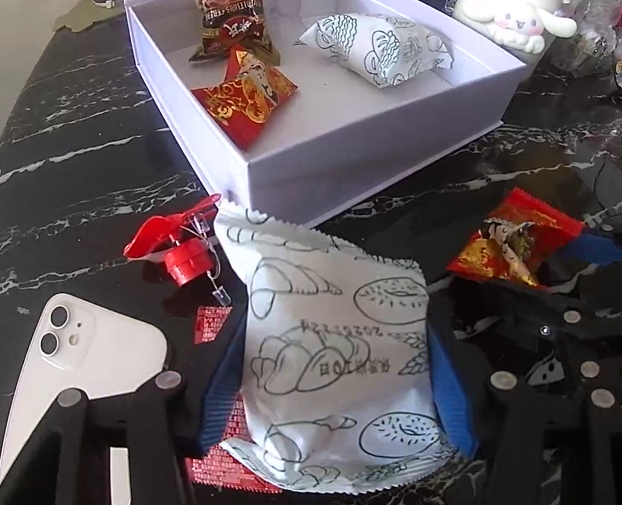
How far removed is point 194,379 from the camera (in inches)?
3.18

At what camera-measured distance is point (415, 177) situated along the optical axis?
20.2 centimetres

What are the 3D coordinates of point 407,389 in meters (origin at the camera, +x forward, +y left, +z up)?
(0.094, -0.027, -0.040)

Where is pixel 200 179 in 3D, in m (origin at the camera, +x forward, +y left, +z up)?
(0.190, 0.063, 0.040)

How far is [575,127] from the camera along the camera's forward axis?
26.2 cm

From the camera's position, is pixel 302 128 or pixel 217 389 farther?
pixel 302 128

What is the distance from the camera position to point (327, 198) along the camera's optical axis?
16.8cm

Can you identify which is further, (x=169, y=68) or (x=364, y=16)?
(x=364, y=16)

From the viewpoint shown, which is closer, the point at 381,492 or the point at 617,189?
the point at 381,492

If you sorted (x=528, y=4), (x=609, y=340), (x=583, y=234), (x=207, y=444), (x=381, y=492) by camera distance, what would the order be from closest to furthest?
(x=207, y=444) < (x=609, y=340) < (x=381, y=492) < (x=583, y=234) < (x=528, y=4)

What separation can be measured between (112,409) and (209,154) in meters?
0.116

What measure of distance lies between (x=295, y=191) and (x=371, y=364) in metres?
0.080

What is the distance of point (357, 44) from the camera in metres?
0.219

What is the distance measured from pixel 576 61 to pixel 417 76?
0.266 m

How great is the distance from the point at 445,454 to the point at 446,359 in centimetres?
3.6

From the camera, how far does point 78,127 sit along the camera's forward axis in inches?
8.18

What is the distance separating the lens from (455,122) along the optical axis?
0.622 feet

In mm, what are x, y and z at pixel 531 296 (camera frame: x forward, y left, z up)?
(125, -90, -21)

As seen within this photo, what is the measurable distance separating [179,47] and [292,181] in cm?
22.1

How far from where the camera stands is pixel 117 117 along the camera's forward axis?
0.215 metres

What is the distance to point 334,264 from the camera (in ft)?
0.361

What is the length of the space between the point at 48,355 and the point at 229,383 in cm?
10.3

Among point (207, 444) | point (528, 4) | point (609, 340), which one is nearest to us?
point (207, 444)
